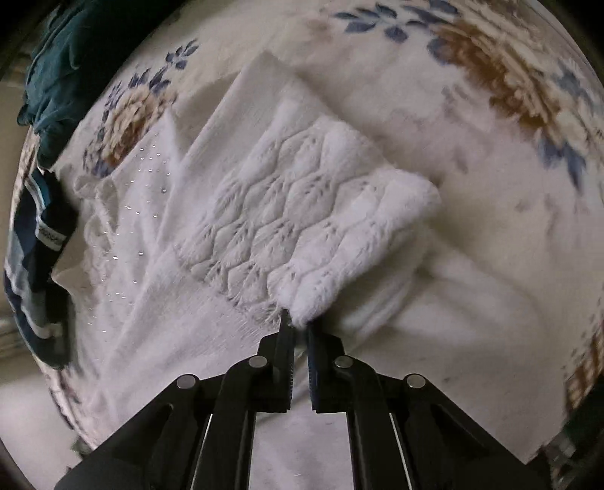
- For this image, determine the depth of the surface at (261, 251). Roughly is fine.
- Looking through the camera, the surface at (261, 251) is about 12 cm away.
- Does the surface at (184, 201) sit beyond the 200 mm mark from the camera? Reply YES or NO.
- NO
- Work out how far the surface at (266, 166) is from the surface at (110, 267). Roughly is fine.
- The distance separating the surface at (266, 166) and the surface at (110, 267) is roughly 19 cm.
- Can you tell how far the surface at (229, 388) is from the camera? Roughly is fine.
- In camera coordinates, the surface at (229, 388) has a depth of 6 cm.
